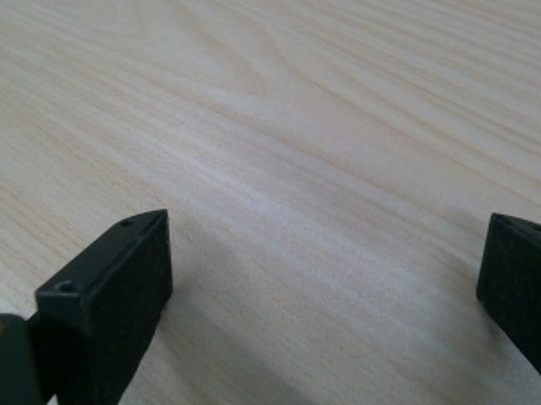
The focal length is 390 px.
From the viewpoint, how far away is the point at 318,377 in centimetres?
9.5

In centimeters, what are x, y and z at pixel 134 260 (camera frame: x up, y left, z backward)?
(-1.1, 2.5, -7.3)

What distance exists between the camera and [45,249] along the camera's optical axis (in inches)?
4.44

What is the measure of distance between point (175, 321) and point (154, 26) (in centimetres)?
11.6

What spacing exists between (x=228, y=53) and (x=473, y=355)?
127 mm

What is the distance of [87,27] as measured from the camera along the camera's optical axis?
15.7 cm

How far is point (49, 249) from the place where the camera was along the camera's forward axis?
4.44 inches

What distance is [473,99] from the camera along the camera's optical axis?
134mm

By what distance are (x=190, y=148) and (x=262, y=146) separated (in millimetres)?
23

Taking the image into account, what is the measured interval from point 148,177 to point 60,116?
4.2cm

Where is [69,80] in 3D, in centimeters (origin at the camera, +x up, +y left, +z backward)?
(4.4, 7.3, -14.4)

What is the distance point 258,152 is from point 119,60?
6.7 centimetres

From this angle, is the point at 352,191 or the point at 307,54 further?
the point at 307,54

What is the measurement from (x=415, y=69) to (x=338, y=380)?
0.110m

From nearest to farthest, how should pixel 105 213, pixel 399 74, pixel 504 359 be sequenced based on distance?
pixel 504 359 < pixel 105 213 < pixel 399 74

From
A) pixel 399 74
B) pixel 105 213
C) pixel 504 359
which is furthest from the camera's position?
pixel 399 74

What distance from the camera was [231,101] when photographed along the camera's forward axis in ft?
0.449

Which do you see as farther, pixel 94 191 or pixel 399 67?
pixel 399 67

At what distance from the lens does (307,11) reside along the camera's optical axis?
0.159 metres

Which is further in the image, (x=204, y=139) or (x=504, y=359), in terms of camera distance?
(x=204, y=139)

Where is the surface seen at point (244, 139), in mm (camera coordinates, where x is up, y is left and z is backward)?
(21, 8, -129)

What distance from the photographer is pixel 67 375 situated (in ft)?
0.204

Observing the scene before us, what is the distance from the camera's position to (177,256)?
0.363 feet
